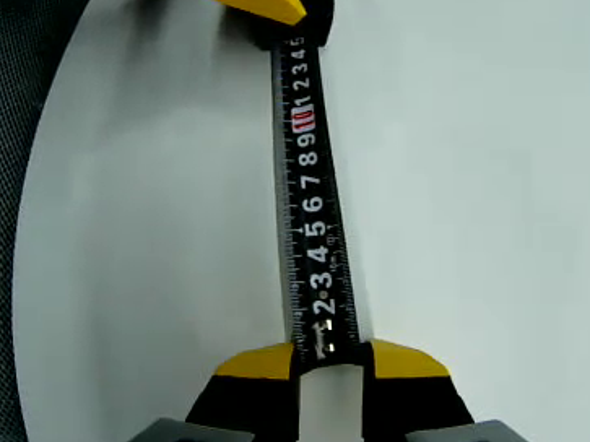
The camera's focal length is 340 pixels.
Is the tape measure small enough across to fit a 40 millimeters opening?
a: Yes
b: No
a: Yes

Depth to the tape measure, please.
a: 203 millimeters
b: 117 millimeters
b: 117 millimeters

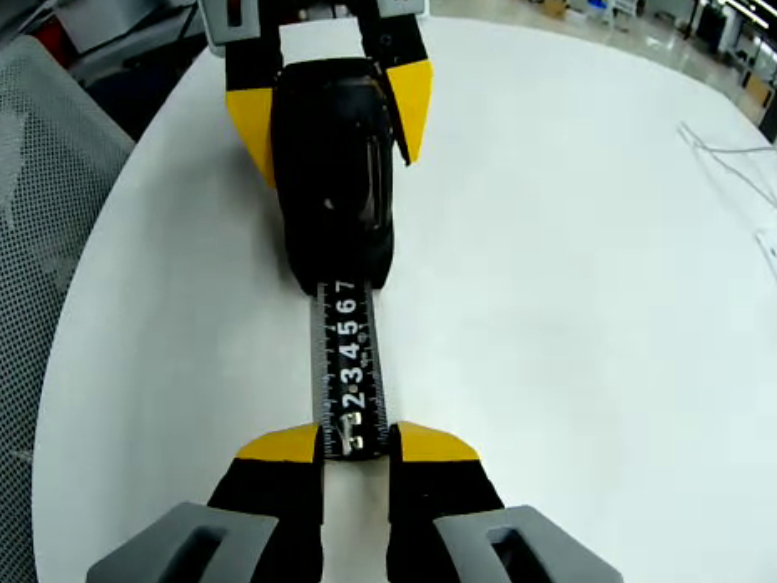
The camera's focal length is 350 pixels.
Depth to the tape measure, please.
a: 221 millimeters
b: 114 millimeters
b: 114 millimeters

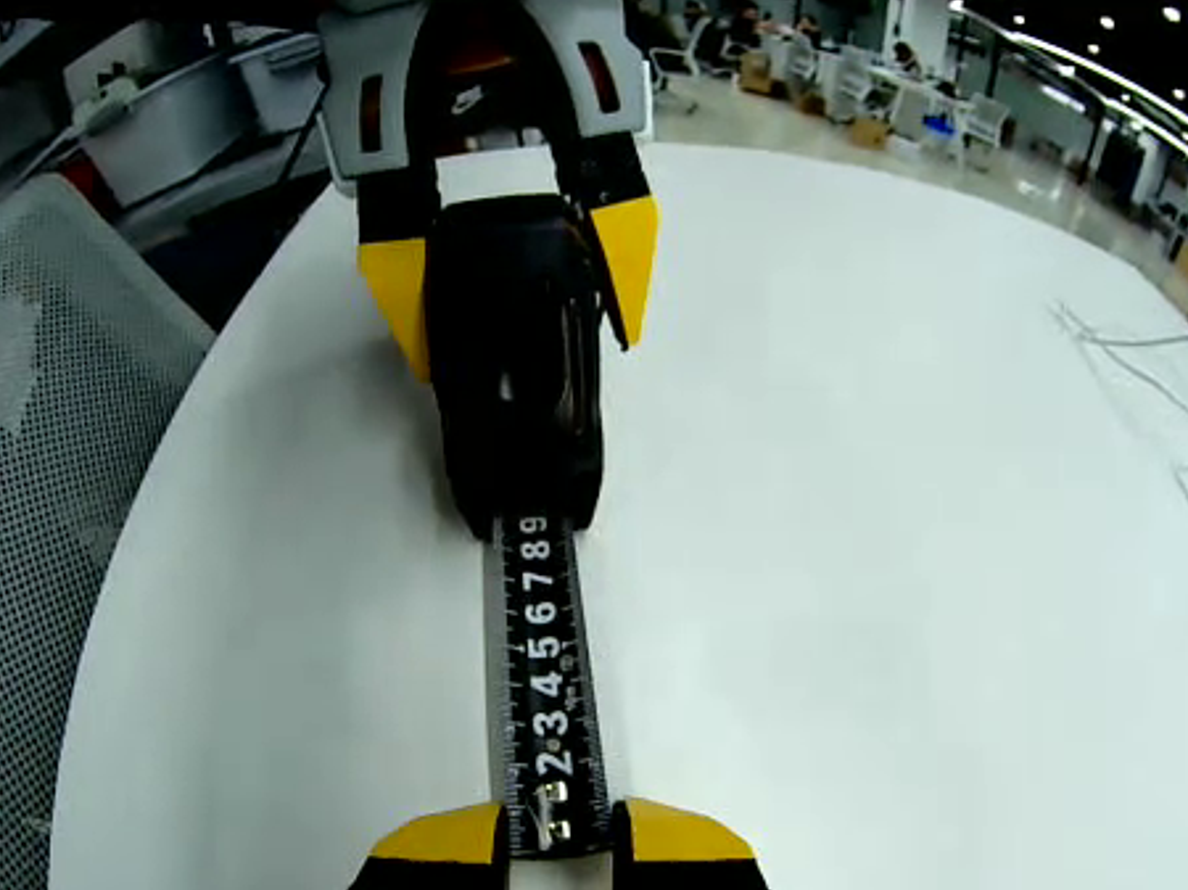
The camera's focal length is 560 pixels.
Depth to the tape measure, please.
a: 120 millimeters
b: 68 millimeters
a: 120 millimeters

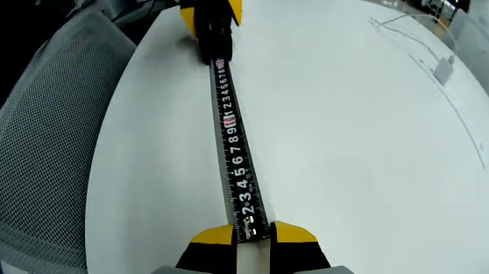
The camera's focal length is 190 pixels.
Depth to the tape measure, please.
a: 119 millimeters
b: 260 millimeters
a: 119 millimeters

